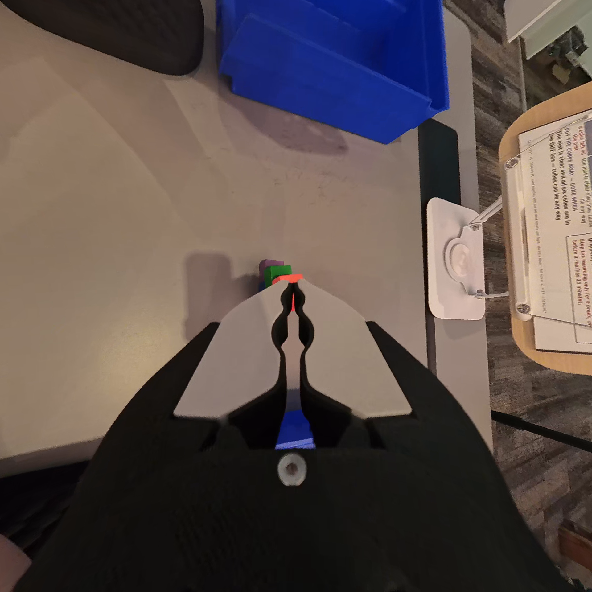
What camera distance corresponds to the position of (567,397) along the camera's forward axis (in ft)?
7.170

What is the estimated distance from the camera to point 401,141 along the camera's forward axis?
0.444 m

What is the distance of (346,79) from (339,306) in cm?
31.7

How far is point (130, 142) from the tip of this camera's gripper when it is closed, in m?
0.265

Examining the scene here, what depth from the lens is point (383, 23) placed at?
1.315 ft

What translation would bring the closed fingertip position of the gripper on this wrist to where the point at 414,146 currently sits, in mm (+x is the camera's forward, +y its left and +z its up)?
(312, -220, 269)

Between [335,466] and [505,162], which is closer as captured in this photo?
[335,466]

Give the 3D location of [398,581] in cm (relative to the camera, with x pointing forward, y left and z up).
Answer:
(3.8, -1.5, -4.3)

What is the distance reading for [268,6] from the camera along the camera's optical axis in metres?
0.345

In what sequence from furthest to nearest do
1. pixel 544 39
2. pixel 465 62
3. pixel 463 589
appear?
pixel 544 39 > pixel 465 62 > pixel 463 589

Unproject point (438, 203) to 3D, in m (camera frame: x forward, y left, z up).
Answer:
(0.467, -0.268, 0.175)

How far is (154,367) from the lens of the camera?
0.851ft

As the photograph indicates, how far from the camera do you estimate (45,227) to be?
23.1 centimetres

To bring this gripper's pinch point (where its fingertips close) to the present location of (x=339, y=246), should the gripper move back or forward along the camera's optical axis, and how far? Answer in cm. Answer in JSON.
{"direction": "forward", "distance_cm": 22.5}

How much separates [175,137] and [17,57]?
138 mm

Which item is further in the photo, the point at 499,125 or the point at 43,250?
the point at 499,125

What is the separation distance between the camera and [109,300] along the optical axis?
248mm

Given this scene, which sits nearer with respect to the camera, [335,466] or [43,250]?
[335,466]

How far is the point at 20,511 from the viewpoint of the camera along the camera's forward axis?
0.198 m

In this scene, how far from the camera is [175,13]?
0.900 feet

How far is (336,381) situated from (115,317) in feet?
0.856

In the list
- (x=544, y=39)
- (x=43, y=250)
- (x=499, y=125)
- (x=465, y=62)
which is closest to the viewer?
(x=43, y=250)

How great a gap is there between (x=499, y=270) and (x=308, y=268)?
2.159 metres

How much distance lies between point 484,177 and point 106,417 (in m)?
2.529

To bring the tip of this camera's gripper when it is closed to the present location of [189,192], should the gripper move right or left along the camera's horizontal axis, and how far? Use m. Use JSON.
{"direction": "left", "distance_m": 0.122}

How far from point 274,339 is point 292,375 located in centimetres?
24.9

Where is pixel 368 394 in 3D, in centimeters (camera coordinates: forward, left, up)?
(7.0, -2.0, -2.8)
